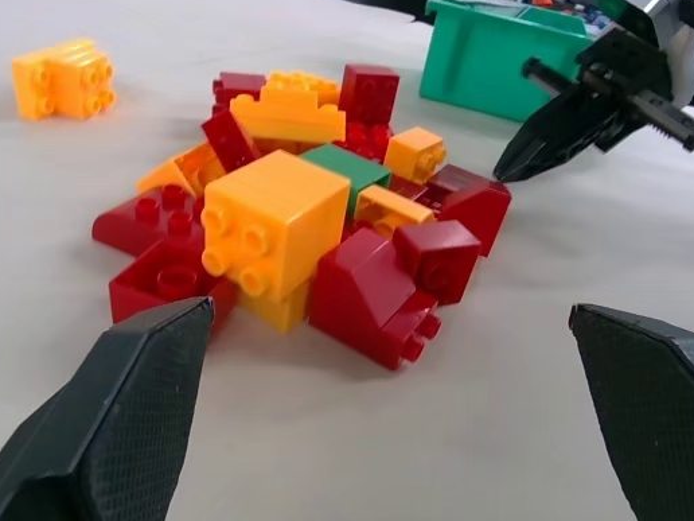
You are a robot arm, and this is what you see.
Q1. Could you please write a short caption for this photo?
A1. Robot gripper facing colourful toy bricks

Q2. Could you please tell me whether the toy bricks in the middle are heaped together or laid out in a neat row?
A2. Heaped together

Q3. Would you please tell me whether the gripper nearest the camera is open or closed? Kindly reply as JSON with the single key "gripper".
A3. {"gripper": "open"}

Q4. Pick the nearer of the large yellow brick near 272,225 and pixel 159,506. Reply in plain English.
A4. It's pixel 159,506.

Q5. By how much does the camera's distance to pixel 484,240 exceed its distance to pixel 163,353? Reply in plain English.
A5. It's 184 mm deeper.

